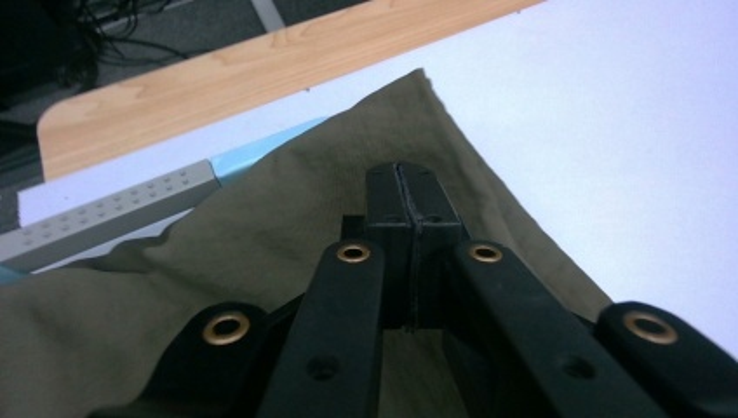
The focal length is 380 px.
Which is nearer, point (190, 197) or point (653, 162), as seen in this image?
point (190, 197)

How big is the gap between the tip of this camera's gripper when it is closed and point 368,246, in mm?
33

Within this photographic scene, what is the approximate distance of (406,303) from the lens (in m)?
0.088

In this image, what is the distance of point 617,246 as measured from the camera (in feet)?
0.752

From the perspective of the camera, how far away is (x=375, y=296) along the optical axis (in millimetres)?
66

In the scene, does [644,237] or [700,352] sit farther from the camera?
[644,237]

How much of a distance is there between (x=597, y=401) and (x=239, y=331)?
5.2 cm

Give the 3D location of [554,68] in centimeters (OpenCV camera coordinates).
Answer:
(14.8, -11.2, 30.0)

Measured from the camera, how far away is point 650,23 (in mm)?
328

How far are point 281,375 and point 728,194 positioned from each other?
320 mm

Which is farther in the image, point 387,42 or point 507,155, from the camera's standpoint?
point 387,42

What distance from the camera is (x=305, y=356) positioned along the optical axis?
0.173 feet

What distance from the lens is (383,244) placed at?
0.086 m

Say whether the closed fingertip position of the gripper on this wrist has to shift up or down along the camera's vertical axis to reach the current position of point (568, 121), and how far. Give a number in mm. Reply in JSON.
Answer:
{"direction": "up", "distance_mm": 67}

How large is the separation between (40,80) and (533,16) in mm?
1486

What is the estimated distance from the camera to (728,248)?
23.0cm

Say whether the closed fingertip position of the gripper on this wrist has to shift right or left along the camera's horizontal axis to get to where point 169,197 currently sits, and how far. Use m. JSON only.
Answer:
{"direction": "left", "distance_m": 0.089}

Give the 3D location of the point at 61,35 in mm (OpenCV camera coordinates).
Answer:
(-933, -527, 1138)

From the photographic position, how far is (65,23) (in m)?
1.174

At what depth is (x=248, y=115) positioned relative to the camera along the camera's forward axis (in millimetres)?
281

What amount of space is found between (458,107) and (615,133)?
11.4 centimetres

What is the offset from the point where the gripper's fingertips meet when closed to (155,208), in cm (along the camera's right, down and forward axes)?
(-9.6, -0.2, 4.0)

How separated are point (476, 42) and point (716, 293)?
238 mm

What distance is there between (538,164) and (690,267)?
105mm

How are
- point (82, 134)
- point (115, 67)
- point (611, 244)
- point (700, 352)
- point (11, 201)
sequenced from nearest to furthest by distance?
1. point (700, 352)
2. point (611, 244)
3. point (82, 134)
4. point (11, 201)
5. point (115, 67)

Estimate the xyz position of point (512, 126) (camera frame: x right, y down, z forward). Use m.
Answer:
(0.104, -0.060, 0.273)

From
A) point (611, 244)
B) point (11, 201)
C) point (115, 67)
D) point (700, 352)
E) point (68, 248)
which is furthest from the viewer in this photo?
point (115, 67)
